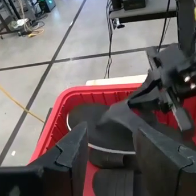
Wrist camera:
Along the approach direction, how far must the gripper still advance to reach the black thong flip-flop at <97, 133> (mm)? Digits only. 190
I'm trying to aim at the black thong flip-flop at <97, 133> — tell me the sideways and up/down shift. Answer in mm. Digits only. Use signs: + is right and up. [-3, -120]
